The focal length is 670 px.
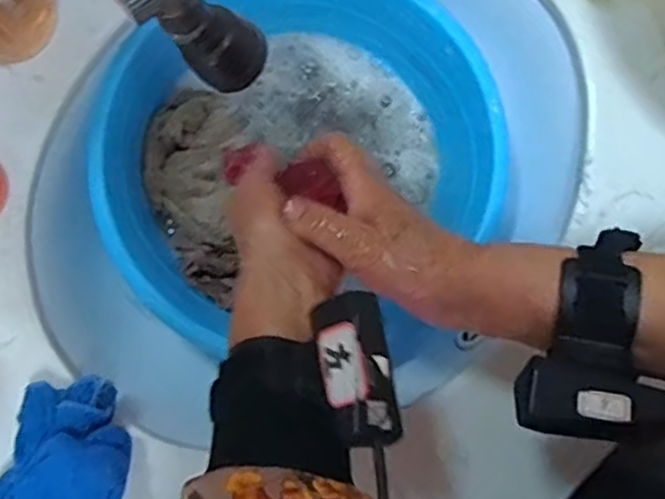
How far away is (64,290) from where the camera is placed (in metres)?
0.476

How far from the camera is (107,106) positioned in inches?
19.92

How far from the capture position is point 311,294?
0.385m

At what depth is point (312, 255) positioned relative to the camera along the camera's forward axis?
0.401 metres

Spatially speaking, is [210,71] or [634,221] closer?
[210,71]

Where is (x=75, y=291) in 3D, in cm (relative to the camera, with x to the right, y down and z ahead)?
(-18.8, 3.0, 48.1)

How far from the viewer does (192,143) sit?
1.835 ft

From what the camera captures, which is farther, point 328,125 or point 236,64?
point 328,125

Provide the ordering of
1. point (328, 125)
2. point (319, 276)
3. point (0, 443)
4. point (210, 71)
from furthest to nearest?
point (328, 125)
point (0, 443)
point (319, 276)
point (210, 71)

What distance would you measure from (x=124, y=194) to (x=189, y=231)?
6.7 centimetres

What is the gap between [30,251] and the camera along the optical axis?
0.467 meters

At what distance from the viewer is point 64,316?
472 millimetres

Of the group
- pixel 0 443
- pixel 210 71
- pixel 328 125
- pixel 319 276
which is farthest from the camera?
pixel 328 125

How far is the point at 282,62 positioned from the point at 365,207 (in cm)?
26.1

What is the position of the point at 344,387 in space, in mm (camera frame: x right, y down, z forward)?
(5, 64, 324)

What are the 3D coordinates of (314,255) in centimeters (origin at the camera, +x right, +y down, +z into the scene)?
(-1.1, 0.3, 40.1)

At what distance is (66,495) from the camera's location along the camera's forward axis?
15.65 inches

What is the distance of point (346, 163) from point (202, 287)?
20.4 cm

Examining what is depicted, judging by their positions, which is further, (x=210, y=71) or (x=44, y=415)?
(x=44, y=415)

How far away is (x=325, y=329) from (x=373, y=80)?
12.96 inches

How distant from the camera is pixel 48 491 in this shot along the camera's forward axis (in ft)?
1.300

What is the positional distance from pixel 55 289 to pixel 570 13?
1.426 feet

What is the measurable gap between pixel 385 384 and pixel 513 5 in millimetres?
352
